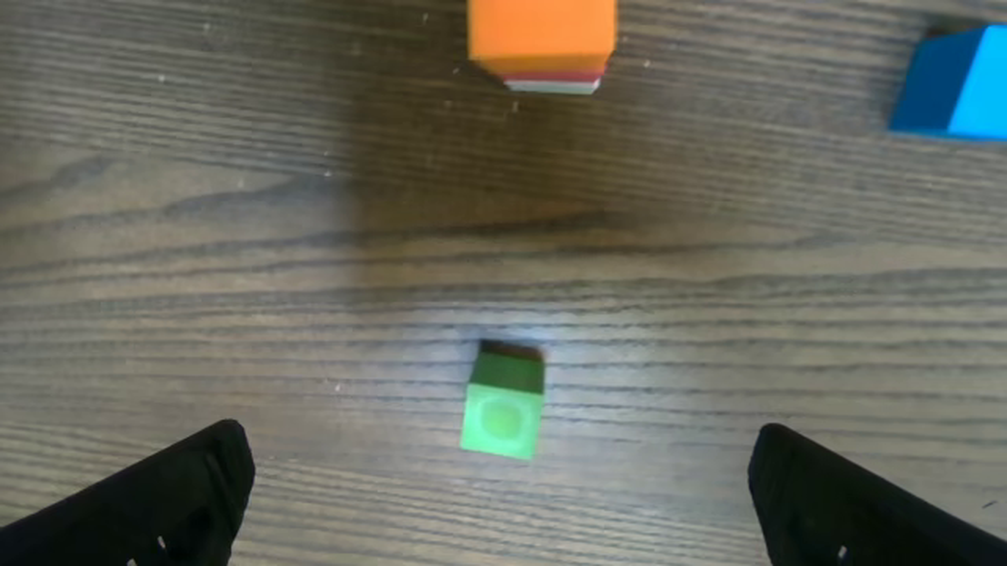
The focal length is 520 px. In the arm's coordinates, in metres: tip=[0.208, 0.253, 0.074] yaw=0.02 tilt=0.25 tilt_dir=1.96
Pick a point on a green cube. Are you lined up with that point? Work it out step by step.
Green cube: at (504, 407)
Where the gripper would land: (529, 306)
Offset right in the picture ≈ -0.007 m
Offset up in the picture ≈ -0.028 m
Picture right, in the arm's axes = (cos(yaw), sin(yaw)) = (cos(0.02), sin(0.02)) = (1.000, 0.020)
Picture up, in the arm's axes = (-sin(yaw), cos(yaw)) = (-0.020, 1.000)
Move = offset right × picture right + offset up × picture up = -0.007 × (1.000, 0.020) + (-0.028) × (-0.020, 1.000) = (-0.006, -0.028) m
Goal = tip + move = (0.208, 0.253) + (-0.006, -0.028) = (0.202, 0.225) m
Distance to move = √((-0.006)² + (-0.028)²) = 0.029 m
Lined up (within 0.02 m)? 0.029 ≥ 0.02, so no
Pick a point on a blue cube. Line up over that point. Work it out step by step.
Blue cube: at (952, 82)
Where the gripper would land: (529, 306)
Offset right in the picture ≈ 0.112 m
Offset up in the picture ≈ 0.076 m
Picture right, in the arm's axes = (cos(yaw), sin(yaw)) = (cos(0.02), sin(0.02)) = (1.000, 0.020)
Picture up, in the arm's axes = (-sin(yaw), cos(yaw)) = (-0.020, 1.000)
Move = offset right × picture right + offset up × picture up = 0.112 × (1.000, 0.020) + 0.076 × (-0.020, 1.000) = (0.110, 0.078) m
Goal = tip + move = (0.208, 0.253) + (0.110, 0.078) = (0.318, 0.331) m
Distance to move = √(0.110² + 0.078²) = 0.135 m
Lined up before the move (within 0.02 m)? 0.135 ≥ 0.02, so no
